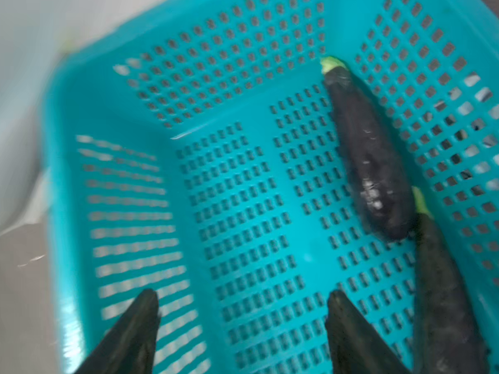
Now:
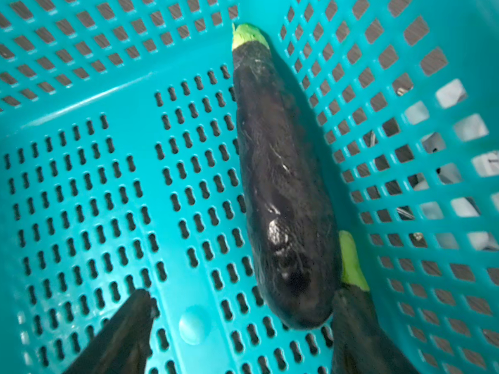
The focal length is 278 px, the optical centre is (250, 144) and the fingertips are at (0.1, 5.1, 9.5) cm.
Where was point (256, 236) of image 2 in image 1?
[353, 185]
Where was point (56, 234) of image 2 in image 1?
[214, 197]
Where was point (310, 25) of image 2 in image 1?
[379, 52]
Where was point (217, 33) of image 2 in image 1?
[311, 64]
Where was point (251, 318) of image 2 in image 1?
[351, 247]
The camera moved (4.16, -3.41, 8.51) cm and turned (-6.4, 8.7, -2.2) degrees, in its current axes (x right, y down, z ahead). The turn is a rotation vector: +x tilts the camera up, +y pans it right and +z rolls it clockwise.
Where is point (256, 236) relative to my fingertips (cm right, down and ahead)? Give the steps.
Same point in image 1: (353, 185)
Lens distortion: small
Corrected for the turn = (353, 185) rotated by (6.4, -8.7, 2.2) degrees = (305, 155)
Shift in y = 155 - 236 = -81 px
Pixels from centre = 155 - 144 = 11 px
Depth = (focal length × move down - pixels from centre × move ahead) / shift = (278 × (-3.41) - 11 × 8.51) / (-81) = (-947.98 - 93.61) / (-81) = -1041.59 / (-81) = 12.9 cm
Right of the camera ≈ 0.3 cm
Down from the camera ≈ 3.9 cm
From the fingertips = (right, down, depth) - fingertips = (0.3, 3.9, 12.9) - (0.1, 5.1, 9.5) = (0.2, -1.2, 3.4) cm
Between the fingers? no
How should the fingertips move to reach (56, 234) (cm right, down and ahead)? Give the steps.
Same point in image 1: (214, 197)
Lens distortion: small
Corrected for the turn = (214, 197) rotated by (6.4, -8.7, 2.2) degrees = (169, 164)
Shift in x = 169 - 56 = 113 px
Pixels from centre = 169 - 250 = -81 px
Depth = (focal length × move right - pixels from centre × move ahead) / shift = (278 × 4.16 - (-81) × 8.51) / 113 = (1156.48 - (-689.31)) / 113 = 1845.79 / 113 = 16.3 cm
Right of the camera ≈ -11.3 cm
Down from the camera ≈ 5.0 cm
From the fingertips = (right, down, depth) - fingertips = (-11.3, 5.0, 16.3) - (0.1, 5.1, 9.5) = (-11.4, -0.1, 6.8) cm
Between the fingers? no
